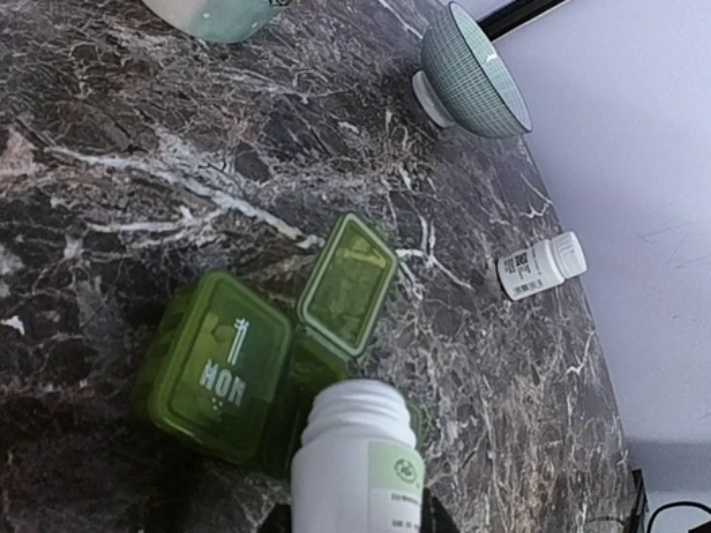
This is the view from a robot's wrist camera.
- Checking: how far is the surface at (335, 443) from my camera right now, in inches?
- about 3.3 inches
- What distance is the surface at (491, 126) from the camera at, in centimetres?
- about 29.3 centimetres
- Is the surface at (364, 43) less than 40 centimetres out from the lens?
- yep
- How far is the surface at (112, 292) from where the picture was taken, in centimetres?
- about 10.7 centimetres
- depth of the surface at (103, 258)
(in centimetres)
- about 10.8 centimetres
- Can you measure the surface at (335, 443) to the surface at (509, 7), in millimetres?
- about 751 millimetres
